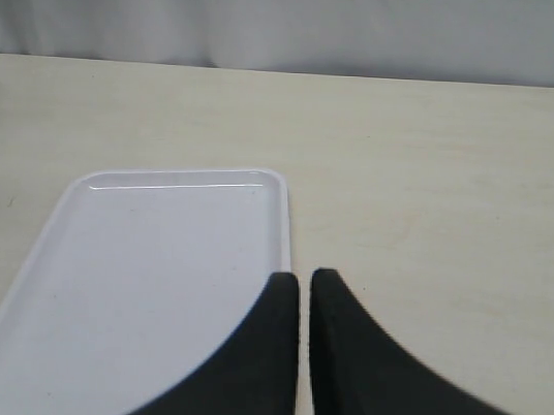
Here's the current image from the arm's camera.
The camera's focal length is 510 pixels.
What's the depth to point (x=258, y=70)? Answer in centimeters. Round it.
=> Somewhere near 72 centimeters.
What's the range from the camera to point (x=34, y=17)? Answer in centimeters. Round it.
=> The camera is 75 centimeters from point (x=34, y=17).
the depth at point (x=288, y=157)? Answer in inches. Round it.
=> 21 inches or so.
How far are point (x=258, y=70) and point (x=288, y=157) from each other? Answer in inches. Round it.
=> Roughly 10 inches.
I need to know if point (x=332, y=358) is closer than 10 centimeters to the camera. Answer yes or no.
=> Yes
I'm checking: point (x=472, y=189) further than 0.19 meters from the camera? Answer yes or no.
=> Yes
